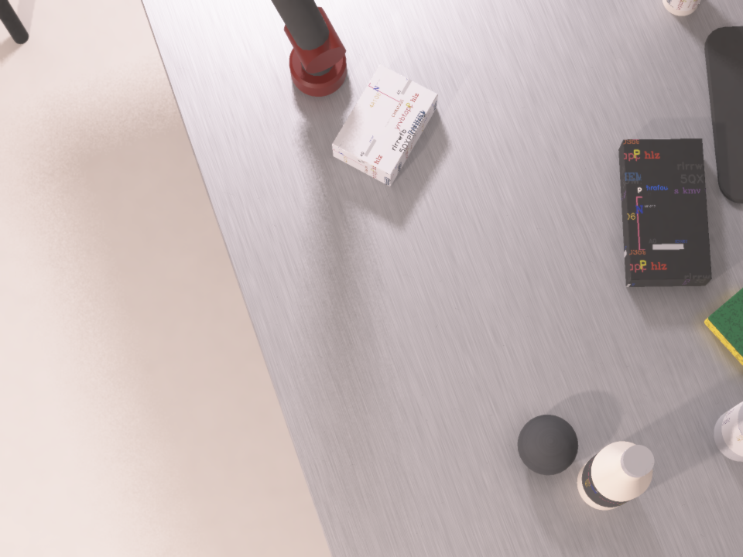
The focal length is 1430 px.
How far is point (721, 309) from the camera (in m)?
1.624
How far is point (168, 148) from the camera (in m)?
2.480
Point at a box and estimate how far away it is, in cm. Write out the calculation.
Pixel: (385, 124)
Edges: (358, 169), (411, 80)
Span in pixels = √((411 - 358)² + (169 - 80)²) = 104 px
Real span ≈ 12.1 cm
Depth = focal length · real span / span in pixels = 1430 · 12.1 / 104 = 166.4 cm
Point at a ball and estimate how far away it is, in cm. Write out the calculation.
Pixel: (547, 445)
Edges: (526, 423), (569, 466)
Span in pixels = √((569 - 526)² + (466 - 423)²) = 61 px
Real span ≈ 6.5 cm
Depth = focal length · real span / span in pixels = 1430 · 6.5 / 61 = 152.4 cm
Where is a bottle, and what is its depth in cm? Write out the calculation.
Pixel: (615, 475)
Edges: (603, 449), (630, 499)
Span in pixels = √((630 - 603)² + (499 - 449)²) = 57 px
Real span ≈ 5.8 cm
Depth = focal length · real span / span in pixels = 1430 · 5.8 / 57 = 145.5 cm
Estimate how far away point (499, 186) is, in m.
1.690
